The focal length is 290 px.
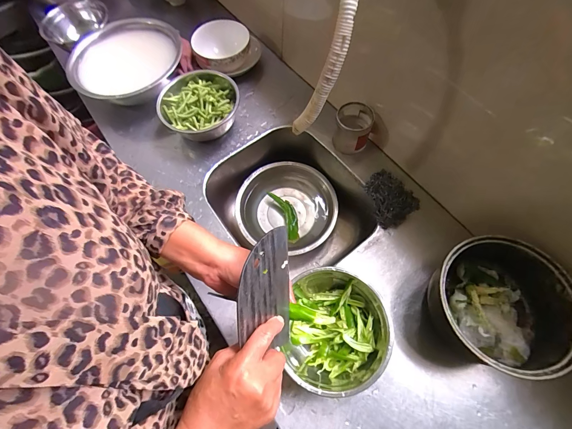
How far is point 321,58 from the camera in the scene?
36.41 inches

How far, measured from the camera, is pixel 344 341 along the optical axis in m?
0.48

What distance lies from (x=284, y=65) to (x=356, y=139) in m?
0.36

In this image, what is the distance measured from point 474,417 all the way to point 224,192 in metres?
0.71

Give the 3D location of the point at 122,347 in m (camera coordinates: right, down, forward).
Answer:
(-0.117, 0.095, 0.204)

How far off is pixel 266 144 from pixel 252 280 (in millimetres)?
527

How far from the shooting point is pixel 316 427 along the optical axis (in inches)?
18.77

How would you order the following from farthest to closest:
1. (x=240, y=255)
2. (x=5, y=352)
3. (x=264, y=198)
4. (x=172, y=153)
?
1. (x=264, y=198)
2. (x=172, y=153)
3. (x=240, y=255)
4. (x=5, y=352)

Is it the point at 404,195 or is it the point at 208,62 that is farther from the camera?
the point at 208,62

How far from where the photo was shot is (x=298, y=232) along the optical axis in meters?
0.77

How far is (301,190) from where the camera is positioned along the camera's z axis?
0.81 metres

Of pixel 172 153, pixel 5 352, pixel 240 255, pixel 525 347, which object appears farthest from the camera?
pixel 172 153

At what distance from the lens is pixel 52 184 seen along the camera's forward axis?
0.20 metres

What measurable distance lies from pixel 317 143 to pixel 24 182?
612 millimetres

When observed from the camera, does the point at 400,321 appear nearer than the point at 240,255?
No

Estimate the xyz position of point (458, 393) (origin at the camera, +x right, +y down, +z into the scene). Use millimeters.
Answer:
(296, 307, 490)

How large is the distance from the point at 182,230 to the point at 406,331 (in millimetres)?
441

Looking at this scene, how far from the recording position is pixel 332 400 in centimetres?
48.9

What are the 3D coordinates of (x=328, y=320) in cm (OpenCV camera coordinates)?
(5.9, 14.9, 40.1)

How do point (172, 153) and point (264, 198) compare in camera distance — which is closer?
point (172, 153)

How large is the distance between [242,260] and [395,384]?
365 mm

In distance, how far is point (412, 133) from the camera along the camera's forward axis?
3.476ft
